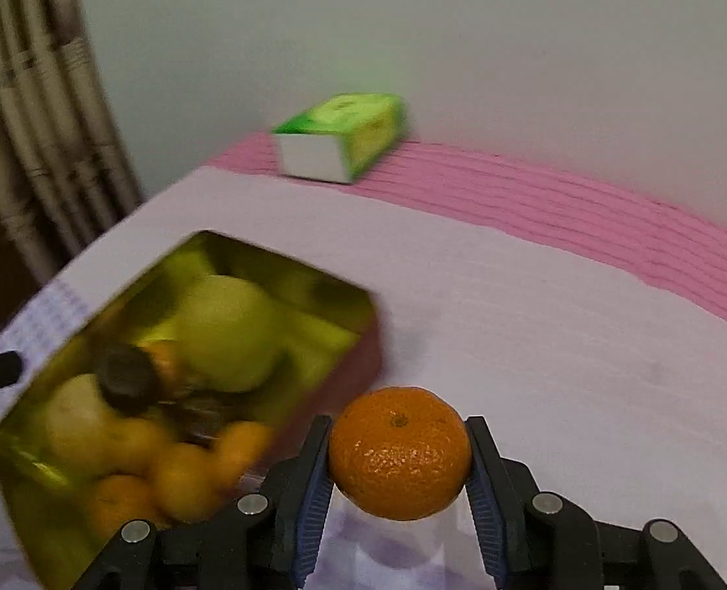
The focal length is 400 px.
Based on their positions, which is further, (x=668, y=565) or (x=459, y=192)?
(x=459, y=192)

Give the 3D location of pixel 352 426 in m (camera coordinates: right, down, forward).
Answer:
(-0.003, 0.033, 0.097)

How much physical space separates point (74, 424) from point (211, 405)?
0.286 ft

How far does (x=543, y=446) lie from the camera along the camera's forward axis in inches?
7.14

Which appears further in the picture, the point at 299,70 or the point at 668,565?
the point at 299,70

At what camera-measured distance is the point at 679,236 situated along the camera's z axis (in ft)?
0.95

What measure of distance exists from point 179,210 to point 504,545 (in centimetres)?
46.3

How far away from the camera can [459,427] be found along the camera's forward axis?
95 millimetres

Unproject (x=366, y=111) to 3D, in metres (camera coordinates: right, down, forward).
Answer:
(0.000, -0.199, 0.405)

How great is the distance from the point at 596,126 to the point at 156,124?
87.3 cm

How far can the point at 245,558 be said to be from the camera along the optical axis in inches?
2.31

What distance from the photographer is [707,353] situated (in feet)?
0.65

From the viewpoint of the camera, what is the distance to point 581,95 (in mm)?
322

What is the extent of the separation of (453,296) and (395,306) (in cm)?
4.0

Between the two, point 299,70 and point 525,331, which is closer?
point 525,331

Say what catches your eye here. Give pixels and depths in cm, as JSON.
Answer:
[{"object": "small mandarin", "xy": [399, 454], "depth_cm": 8.7}, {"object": "tray", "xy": [192, 392], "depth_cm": 21.1}]

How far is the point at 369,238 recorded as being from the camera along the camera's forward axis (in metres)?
0.33

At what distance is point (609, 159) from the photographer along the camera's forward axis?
0.34 metres
